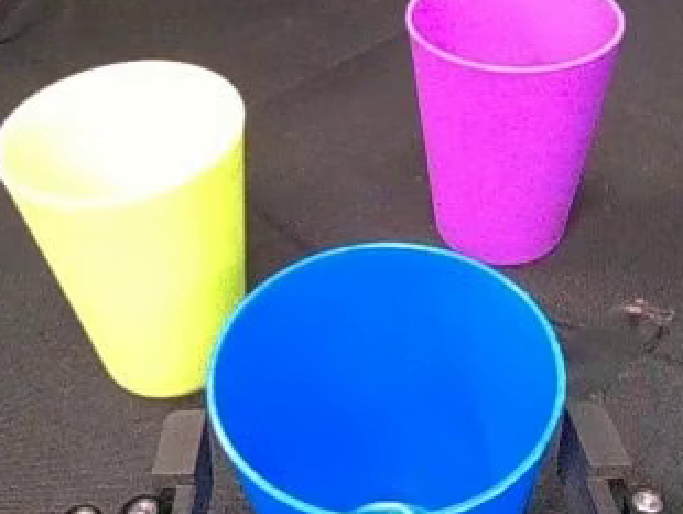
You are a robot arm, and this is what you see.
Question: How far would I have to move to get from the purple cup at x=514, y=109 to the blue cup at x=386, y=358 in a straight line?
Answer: 8.7 centimeters

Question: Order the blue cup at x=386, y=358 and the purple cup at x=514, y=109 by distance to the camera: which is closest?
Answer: the blue cup

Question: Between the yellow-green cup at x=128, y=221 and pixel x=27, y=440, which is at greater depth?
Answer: pixel x=27, y=440

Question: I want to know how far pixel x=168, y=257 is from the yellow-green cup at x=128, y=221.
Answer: 1.7 centimeters

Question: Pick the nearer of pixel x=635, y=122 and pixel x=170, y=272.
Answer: pixel x=170, y=272

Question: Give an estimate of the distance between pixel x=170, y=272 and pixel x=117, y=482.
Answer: 6.3 centimeters

